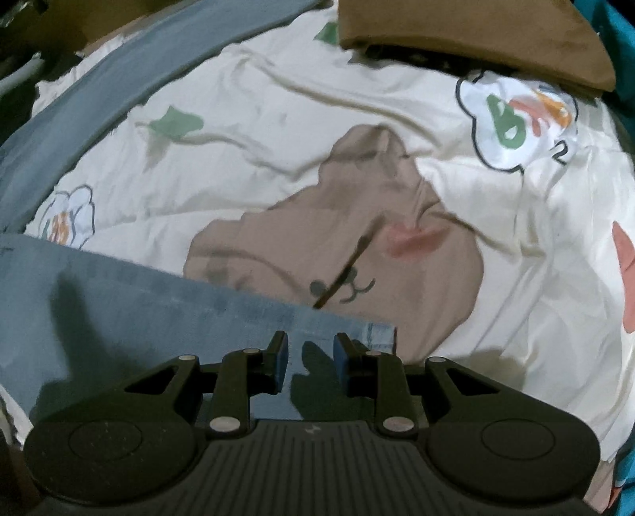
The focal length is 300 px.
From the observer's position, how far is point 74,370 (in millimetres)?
224

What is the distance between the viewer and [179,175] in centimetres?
23.5

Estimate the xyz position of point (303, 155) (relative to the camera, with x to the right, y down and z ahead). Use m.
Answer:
(-0.011, -0.086, 0.209)

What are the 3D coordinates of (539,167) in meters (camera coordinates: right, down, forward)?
(0.171, -0.080, 0.171)

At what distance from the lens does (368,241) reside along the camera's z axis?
0.198 metres

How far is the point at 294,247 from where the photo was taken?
20.3cm

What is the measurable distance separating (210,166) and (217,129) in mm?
37

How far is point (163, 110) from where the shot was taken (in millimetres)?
262

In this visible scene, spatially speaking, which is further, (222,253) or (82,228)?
(82,228)

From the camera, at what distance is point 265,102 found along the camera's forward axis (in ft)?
0.758

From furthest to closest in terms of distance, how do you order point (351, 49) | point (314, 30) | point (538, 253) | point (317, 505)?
point (314, 30) > point (351, 49) > point (538, 253) > point (317, 505)

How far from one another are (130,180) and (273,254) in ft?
0.617

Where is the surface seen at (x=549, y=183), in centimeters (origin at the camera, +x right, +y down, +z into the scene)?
(17.8, -6.8, 16.9)

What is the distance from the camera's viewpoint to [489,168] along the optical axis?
0.190 meters

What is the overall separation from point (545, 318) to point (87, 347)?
1.330 feet

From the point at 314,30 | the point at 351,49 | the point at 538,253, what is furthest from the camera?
the point at 314,30

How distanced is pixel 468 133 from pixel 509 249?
0.092 metres

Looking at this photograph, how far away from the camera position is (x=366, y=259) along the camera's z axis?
19.7cm

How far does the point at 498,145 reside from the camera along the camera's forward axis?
0.619 feet

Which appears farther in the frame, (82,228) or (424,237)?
(82,228)

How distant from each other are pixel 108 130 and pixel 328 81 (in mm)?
293

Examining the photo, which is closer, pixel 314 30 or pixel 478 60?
pixel 478 60

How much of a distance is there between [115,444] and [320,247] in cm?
17.1
